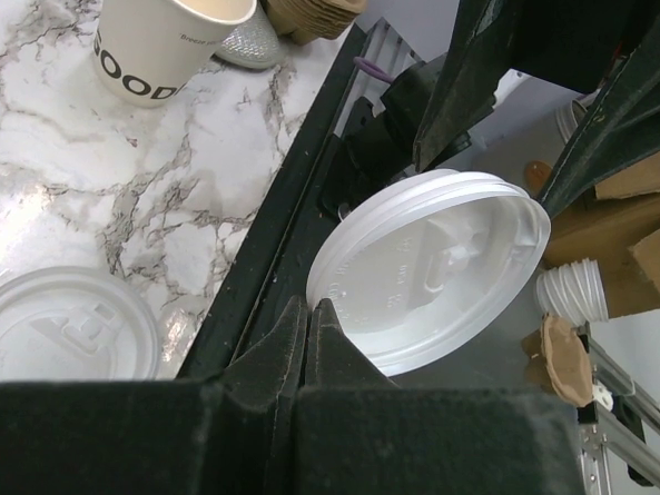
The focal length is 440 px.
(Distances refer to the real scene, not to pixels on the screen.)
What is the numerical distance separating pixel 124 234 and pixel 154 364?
0.096 m

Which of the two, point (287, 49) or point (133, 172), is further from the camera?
point (287, 49)

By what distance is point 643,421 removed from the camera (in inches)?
29.84

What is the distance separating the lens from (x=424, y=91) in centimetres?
38.0

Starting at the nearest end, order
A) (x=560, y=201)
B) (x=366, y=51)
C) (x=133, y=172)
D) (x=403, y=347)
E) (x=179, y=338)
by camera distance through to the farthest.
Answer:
(x=560, y=201) → (x=403, y=347) → (x=179, y=338) → (x=133, y=172) → (x=366, y=51)

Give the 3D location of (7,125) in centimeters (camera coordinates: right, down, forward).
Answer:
(-20.0, -7.6, 26.9)

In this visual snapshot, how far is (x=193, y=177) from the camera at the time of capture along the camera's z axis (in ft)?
1.129

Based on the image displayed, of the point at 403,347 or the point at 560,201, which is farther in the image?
the point at 403,347

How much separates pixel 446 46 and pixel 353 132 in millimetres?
291

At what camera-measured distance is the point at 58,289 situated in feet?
0.766

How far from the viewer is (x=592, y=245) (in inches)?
25.57

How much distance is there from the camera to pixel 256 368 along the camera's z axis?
0.087 m

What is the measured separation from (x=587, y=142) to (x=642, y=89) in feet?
0.068

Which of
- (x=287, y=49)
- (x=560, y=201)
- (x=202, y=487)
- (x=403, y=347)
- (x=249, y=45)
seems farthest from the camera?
(x=287, y=49)

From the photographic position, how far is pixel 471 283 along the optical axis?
0.178 m

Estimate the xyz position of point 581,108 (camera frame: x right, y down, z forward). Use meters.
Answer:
(0.345, -0.191, 0.594)

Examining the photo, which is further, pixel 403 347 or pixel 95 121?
pixel 95 121

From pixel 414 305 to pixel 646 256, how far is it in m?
0.578

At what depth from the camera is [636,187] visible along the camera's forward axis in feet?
1.882

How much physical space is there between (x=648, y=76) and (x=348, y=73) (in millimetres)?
467

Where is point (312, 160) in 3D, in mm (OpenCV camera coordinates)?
(-18, -89, 451)

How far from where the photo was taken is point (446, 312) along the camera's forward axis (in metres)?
0.181

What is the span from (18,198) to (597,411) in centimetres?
70.1
